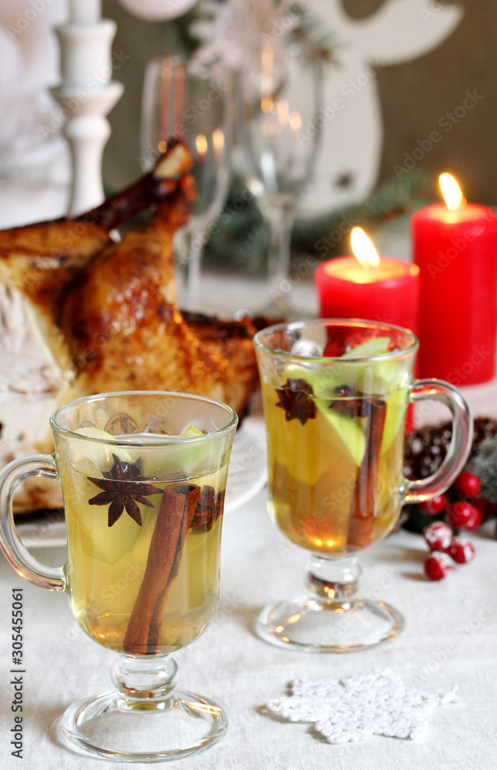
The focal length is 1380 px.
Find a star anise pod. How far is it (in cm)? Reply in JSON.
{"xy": [123, 490], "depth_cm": 55.5}
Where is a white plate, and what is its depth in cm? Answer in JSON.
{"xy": [235, 487], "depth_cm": 72.2}
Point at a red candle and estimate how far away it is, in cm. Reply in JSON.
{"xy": [369, 289], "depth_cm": 82.8}
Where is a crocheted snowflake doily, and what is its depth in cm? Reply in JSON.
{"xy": [360, 705], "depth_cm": 59.6}
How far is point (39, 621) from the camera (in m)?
0.66
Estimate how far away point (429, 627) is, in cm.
66.2
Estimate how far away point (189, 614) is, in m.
0.57
